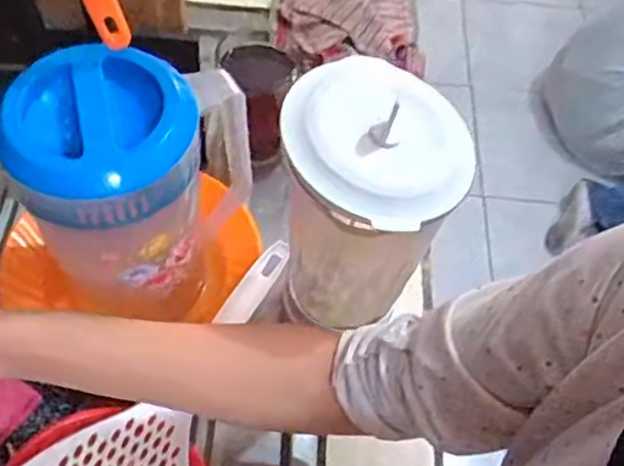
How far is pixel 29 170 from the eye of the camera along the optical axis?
1.348 ft

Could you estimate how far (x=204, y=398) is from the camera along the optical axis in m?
0.424

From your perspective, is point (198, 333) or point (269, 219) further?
point (269, 219)

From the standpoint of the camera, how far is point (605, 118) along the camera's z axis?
1720 mm

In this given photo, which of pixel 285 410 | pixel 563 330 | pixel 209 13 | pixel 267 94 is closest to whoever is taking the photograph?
pixel 563 330

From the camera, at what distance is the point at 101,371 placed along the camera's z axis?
1.346 ft

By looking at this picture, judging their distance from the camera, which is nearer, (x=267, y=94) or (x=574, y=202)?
(x=267, y=94)

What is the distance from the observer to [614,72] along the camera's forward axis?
1.707 m

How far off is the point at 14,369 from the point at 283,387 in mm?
161

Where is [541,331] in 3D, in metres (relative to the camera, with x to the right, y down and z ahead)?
(0.109, 0.047, 0.325)

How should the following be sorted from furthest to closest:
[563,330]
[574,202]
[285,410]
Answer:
[574,202] → [285,410] → [563,330]

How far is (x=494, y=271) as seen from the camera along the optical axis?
5.717 ft

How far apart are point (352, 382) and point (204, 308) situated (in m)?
0.246

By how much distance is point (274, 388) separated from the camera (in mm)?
423

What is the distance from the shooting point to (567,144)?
1735 mm

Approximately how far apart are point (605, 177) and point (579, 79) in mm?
260

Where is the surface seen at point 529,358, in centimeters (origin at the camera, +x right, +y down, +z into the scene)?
(10.5, 6.0, 33.0)

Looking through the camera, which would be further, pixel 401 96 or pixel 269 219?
pixel 269 219

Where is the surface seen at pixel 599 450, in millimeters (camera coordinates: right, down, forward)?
(117, 89, 281)

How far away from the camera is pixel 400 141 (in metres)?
0.402

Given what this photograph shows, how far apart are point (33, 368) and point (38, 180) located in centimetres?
11.2

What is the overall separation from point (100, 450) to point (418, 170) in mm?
297

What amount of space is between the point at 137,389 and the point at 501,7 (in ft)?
7.089
